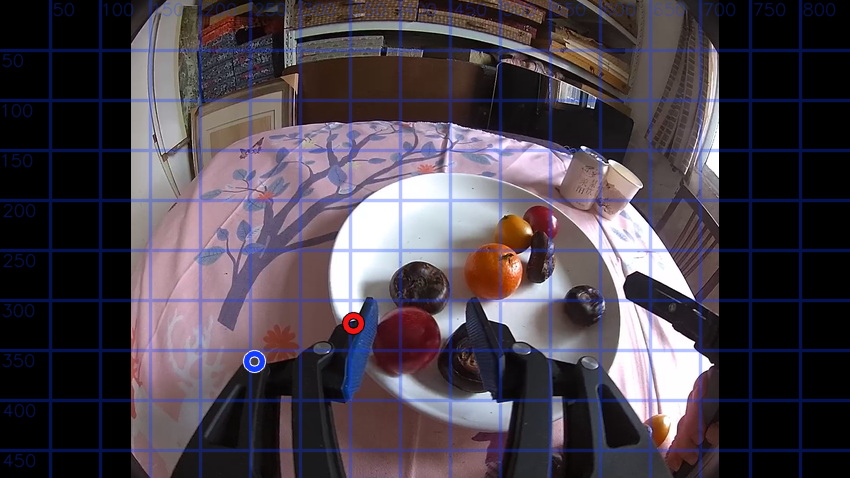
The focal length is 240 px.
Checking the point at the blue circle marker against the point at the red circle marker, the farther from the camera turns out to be the point at the red circle marker.
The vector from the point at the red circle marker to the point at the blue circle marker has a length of 4.6 centimetres.
